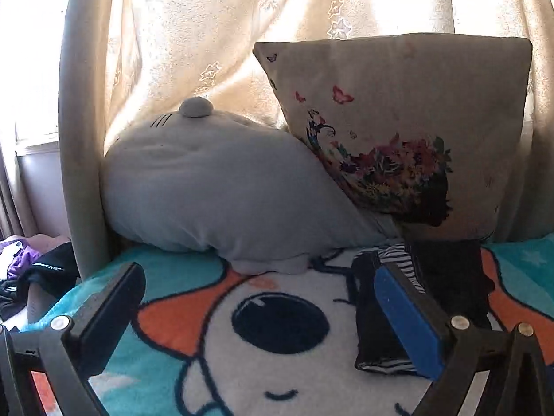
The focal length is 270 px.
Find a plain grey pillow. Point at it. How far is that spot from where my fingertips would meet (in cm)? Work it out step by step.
Where the fingertips would meet: at (259, 254), depth ≈ 13.1 cm
Plain grey pillow: at (226, 182), depth ≈ 33.2 cm
Ahead = object depth - fingertip depth = 33.2 - 13.1 = 20.1 cm
Right of the fingertips ≈ -4.1 cm
Down from the fingertips ≈ -3.5 cm
Straight-line distance = √(ahead² + right² + down²) = √(20.1² + (-4.1)² + (-3.5)²) = 20.8 cm
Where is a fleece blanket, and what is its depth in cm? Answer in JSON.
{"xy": [228, 366], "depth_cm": 20.0}
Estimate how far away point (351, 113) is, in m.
0.297
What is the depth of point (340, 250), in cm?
37.7
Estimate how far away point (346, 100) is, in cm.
29.2
